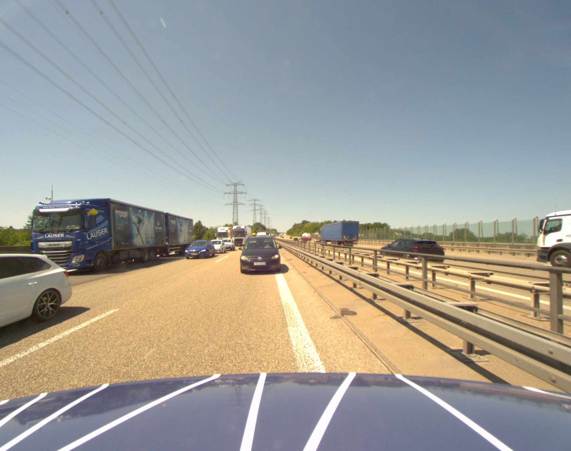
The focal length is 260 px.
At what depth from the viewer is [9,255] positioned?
15.6m

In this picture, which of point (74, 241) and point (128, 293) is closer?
point (128, 293)

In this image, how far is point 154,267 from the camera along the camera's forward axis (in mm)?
15585

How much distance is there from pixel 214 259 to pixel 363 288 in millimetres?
16555

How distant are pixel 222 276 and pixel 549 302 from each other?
9.81 metres

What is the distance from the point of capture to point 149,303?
6685mm

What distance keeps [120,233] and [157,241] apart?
519cm

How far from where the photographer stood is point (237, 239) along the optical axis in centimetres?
4798

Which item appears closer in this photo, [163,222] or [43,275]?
[43,275]

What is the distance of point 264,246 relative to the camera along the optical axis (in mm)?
12377

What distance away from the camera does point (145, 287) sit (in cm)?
889

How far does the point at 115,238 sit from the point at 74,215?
281cm

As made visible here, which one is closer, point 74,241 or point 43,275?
point 43,275

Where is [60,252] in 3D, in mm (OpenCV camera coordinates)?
(-10353, 1223, 11163)

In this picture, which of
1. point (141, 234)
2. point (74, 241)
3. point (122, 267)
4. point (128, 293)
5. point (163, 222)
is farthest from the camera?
point (163, 222)

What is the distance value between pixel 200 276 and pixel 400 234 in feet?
147

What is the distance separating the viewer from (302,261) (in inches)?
629

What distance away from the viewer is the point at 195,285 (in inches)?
364

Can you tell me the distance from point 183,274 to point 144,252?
709cm

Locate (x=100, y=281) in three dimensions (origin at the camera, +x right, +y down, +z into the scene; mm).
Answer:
(-7921, 2376, 10449)

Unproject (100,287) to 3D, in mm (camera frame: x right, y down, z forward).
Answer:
(-6862, 2296, 9026)

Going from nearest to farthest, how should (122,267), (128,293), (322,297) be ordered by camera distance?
(322,297) < (128,293) < (122,267)

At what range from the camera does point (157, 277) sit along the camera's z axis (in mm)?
11474
